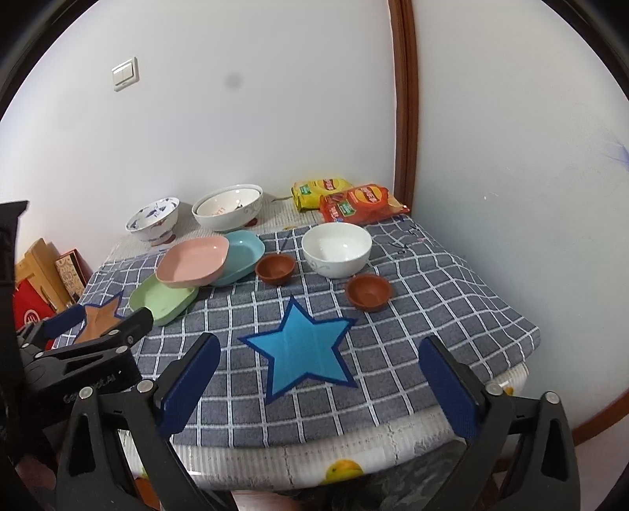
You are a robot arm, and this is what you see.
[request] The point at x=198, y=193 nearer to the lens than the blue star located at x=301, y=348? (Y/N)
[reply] N
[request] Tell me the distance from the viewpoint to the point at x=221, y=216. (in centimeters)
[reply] Estimated at 51.5 cm.
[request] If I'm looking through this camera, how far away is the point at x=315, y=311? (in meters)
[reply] 0.372 m.
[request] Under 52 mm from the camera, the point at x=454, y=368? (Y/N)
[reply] N
